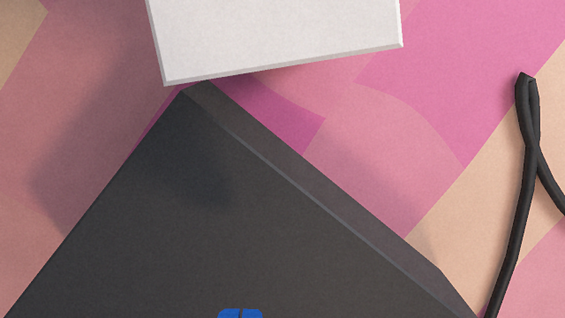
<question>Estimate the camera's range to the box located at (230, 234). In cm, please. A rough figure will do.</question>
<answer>12 cm</answer>
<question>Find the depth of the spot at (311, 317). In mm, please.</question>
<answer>132 mm</answer>
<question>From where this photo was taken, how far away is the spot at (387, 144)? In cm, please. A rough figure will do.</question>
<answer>17 cm</answer>
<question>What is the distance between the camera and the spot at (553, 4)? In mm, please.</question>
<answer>163 mm</answer>
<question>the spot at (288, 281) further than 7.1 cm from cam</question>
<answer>yes</answer>
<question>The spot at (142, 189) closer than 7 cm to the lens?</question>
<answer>no</answer>
